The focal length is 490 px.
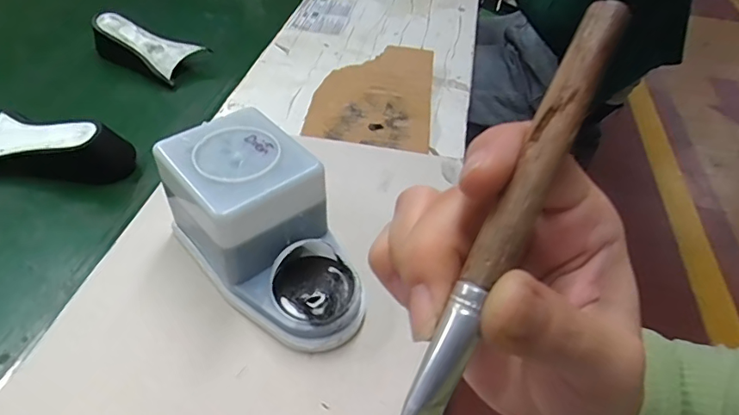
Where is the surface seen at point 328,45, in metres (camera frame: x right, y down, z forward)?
(-0.061, -0.243, 0.739)

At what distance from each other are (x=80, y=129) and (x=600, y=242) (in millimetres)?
517

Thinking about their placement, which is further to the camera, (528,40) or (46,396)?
(528,40)

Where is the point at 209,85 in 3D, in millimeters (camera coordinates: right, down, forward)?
(-223, -170, 690)

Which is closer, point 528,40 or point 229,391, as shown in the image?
point 229,391

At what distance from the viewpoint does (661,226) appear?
5.764 feet

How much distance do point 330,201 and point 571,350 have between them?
386 millimetres

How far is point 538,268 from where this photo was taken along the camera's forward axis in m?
0.17

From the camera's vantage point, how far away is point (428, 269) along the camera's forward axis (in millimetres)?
131

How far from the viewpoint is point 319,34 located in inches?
30.04

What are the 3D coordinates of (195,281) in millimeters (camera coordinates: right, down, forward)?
(-145, 62, 413)

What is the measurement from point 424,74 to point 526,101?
42.8cm

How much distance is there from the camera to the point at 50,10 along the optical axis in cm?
82.1

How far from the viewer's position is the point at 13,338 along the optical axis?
0.39 m

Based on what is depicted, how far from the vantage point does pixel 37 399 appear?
33.8cm

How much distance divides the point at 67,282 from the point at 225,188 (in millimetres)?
195

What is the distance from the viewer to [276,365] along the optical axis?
37.3 cm

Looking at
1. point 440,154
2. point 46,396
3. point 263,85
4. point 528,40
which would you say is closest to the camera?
point 46,396

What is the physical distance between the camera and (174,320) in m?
0.39

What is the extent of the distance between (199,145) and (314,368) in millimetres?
195

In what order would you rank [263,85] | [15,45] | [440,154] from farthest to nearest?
[15,45] → [263,85] → [440,154]

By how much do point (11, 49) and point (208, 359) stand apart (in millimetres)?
628

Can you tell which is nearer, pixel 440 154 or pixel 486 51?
pixel 440 154
